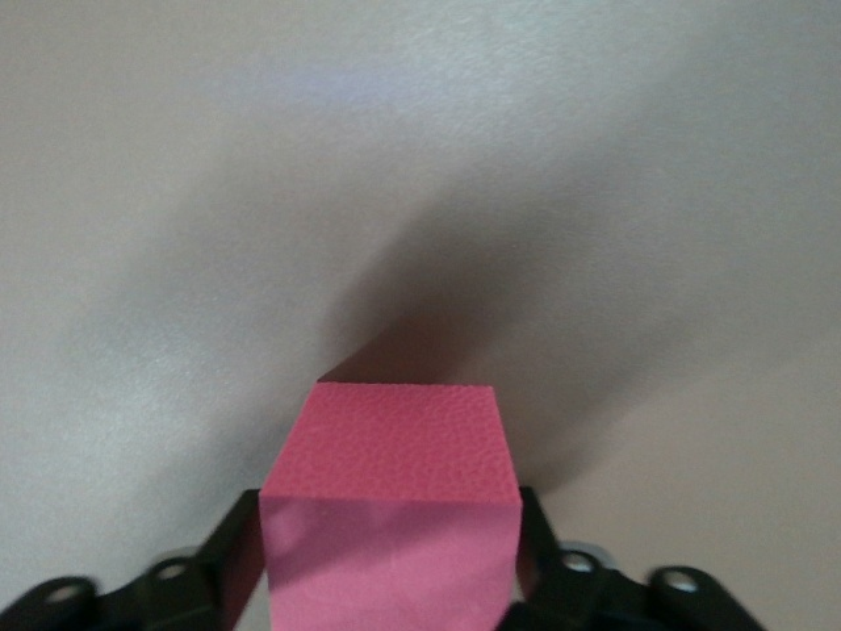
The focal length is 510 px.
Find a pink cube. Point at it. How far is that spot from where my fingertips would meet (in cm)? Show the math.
Where the fingertips would meet: pixel (390, 502), depth ~ 16.4 cm
Pink cube: pixel (389, 496), depth ~ 11.7 cm
Ahead = object depth - fingertip depth = 11.7 - 16.4 = -4.7 cm
Right of the fingertips ~ 0.3 cm
Down from the fingertips ~ -1.9 cm
Straight-line distance = sqrt(ahead**2 + right**2 + down**2) = sqrt((-4.7)**2 + 0.3**2 + (-1.9)**2) = 5.1 cm
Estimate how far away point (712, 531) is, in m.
0.19
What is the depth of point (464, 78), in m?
0.14
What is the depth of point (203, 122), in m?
0.14
